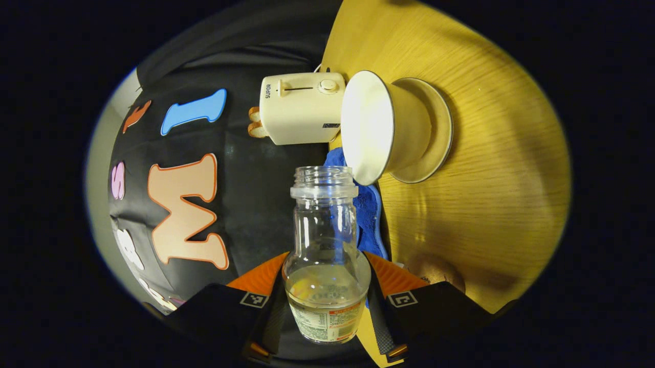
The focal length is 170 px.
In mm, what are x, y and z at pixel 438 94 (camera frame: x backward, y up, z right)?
(-78, 74, 79)

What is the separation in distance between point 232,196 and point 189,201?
0.490 feet

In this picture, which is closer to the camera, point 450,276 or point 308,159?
point 450,276

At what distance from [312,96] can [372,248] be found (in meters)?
0.265

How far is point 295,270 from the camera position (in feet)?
0.298

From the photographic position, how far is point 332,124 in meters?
0.261

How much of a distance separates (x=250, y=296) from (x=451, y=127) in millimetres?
174

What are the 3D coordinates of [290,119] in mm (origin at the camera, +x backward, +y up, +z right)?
(-227, 115, -57)

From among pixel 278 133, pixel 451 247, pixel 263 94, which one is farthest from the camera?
pixel 278 133

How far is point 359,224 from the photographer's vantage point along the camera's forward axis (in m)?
0.215

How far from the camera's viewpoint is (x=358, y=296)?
80mm

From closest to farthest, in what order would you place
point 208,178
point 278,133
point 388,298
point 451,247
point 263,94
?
1. point 388,298
2. point 451,247
3. point 263,94
4. point 278,133
5. point 208,178

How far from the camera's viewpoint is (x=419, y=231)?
133 mm

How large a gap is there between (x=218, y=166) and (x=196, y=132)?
14.5 cm

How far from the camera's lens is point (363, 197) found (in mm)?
207

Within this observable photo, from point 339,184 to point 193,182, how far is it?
0.472 meters

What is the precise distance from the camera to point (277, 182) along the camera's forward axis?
1.421 ft

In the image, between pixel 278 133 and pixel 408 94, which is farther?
pixel 278 133

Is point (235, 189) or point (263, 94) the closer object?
point (263, 94)

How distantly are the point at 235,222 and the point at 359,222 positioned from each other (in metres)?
0.351

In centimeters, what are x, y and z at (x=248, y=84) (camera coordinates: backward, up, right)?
(-34.7, 33.9, -23.0)

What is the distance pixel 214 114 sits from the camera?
0.345m

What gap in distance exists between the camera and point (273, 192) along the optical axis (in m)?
0.427
